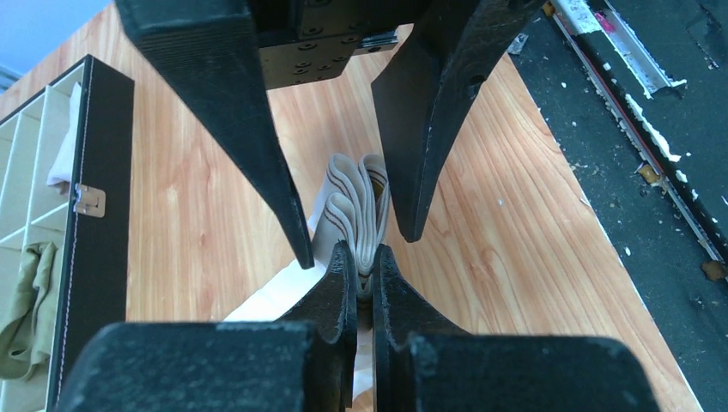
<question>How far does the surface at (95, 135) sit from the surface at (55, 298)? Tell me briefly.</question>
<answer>The distance is about 0.154 m.</answer>
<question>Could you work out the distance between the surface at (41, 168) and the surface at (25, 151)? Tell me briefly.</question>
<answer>Close to 0.068 m.</answer>
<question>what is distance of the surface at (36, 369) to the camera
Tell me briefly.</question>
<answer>Its depth is about 0.280 m.</answer>
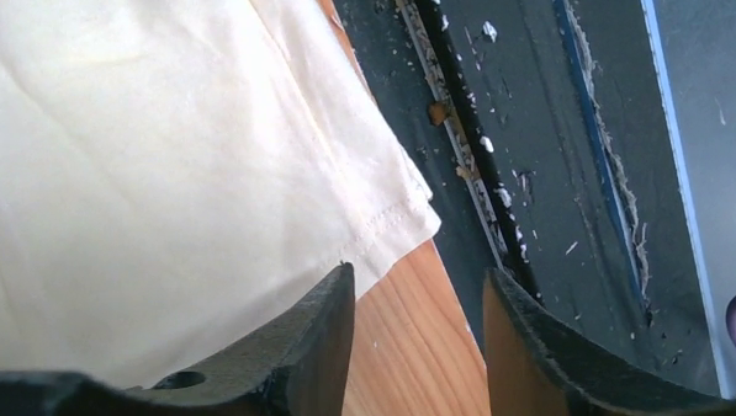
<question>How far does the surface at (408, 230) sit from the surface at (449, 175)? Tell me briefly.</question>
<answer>The distance is about 0.052 m.</answer>
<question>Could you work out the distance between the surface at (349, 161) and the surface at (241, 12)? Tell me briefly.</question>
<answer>Close to 0.053 m.</answer>
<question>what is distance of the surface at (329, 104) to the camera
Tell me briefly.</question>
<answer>Its depth is about 0.168 m.</answer>
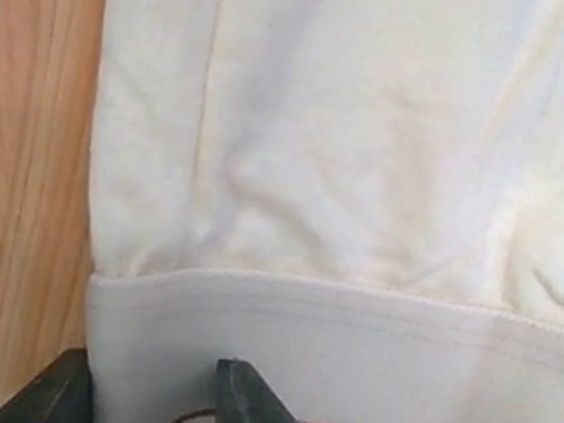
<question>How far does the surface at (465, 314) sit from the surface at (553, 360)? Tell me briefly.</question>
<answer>The distance is about 0.018 m.</answer>
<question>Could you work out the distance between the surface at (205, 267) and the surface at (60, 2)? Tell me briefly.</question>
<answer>Close to 0.049 m.</answer>
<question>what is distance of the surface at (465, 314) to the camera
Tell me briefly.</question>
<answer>Its depth is about 0.154 m.</answer>
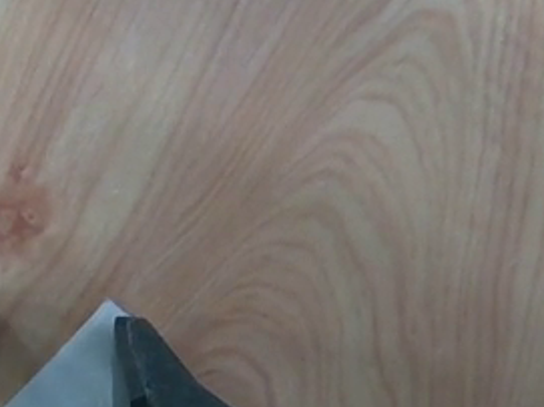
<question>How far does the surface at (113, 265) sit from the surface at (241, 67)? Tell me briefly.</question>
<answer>The distance is about 0.042 m.</answer>
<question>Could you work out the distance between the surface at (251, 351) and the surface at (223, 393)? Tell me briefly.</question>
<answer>Close to 0.009 m.</answer>
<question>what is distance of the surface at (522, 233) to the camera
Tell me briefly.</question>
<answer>Its depth is about 0.169 m.</answer>
